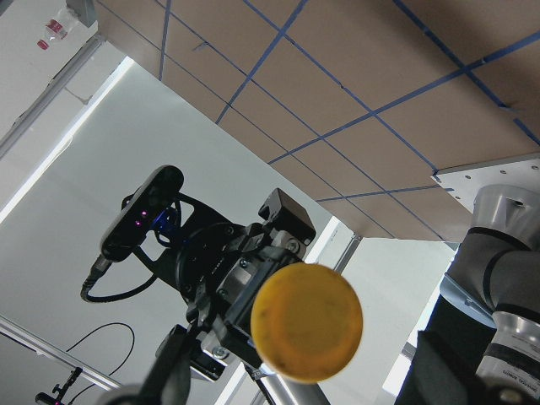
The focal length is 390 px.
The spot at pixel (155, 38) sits 108.7 cm from the camera.
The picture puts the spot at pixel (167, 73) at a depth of 126.6 cm.
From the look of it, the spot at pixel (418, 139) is 78.7 cm from the camera.
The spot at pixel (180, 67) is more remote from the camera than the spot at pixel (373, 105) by 38.9 cm.
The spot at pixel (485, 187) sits 76.7 cm from the camera.
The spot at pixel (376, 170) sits 101.1 cm from the camera.
